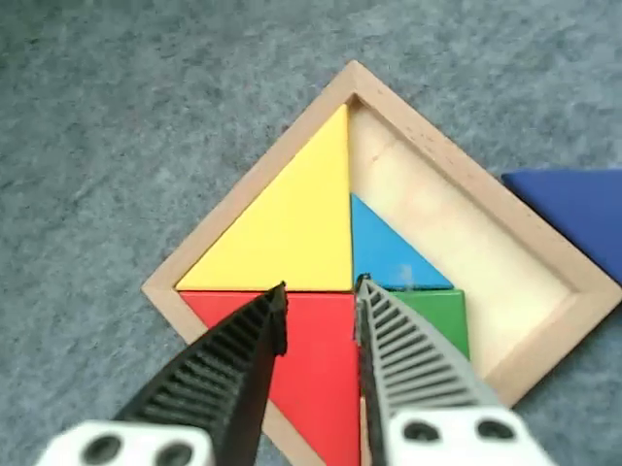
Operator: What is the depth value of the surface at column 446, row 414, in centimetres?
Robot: Roughly 7.6 centimetres.
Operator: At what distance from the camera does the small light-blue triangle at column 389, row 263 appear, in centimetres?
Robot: Roughly 15.5 centimetres.
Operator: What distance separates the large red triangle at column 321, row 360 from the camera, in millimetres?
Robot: Roughly 156 millimetres.
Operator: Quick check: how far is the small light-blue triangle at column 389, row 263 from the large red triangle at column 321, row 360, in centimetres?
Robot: Roughly 4.2 centimetres.
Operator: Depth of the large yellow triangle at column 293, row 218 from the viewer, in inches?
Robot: Roughly 6.4 inches.
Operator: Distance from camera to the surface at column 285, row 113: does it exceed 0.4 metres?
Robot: No.
